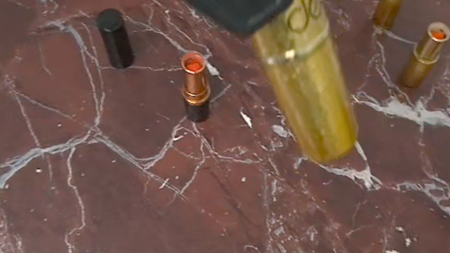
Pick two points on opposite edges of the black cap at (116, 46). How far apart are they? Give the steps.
Physical size ≈ 4.6 cm
Edges: (106, 9), (123, 68)
Size in the image = √((123 − 106)² + (68 − 9)²) = 61 px
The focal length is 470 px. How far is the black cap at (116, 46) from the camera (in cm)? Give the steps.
Distance = focal length × physical size / size in the image = 470 × 4.6 / 61 = 35.4 cm
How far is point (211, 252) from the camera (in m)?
0.332
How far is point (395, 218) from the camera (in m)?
0.350
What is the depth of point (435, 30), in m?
0.352
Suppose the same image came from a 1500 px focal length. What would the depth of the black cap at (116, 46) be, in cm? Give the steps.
Distance = focal length × physical size / size in the image = 1500 × 4.6 / 61 = 113.1 cm
